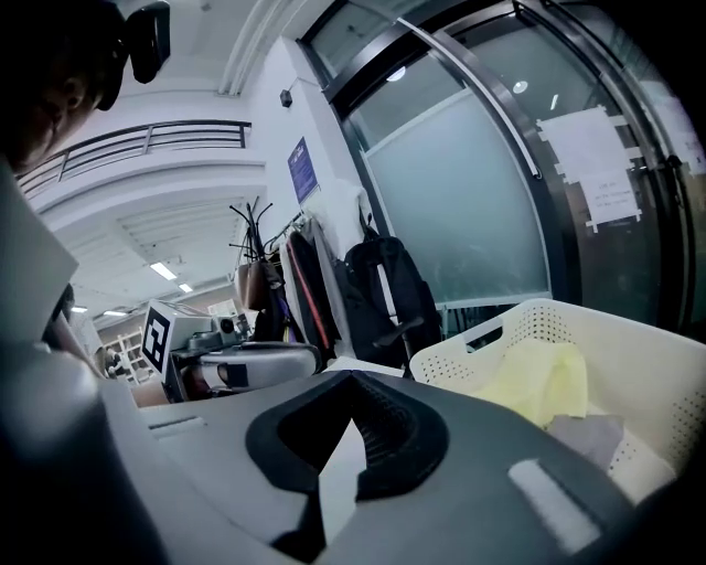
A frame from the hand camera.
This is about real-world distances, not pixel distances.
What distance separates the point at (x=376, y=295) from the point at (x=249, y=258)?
33.6 in.
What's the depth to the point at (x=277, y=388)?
2.8 in.
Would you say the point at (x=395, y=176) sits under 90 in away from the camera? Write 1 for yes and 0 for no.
1
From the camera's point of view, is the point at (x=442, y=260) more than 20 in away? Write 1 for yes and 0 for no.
1
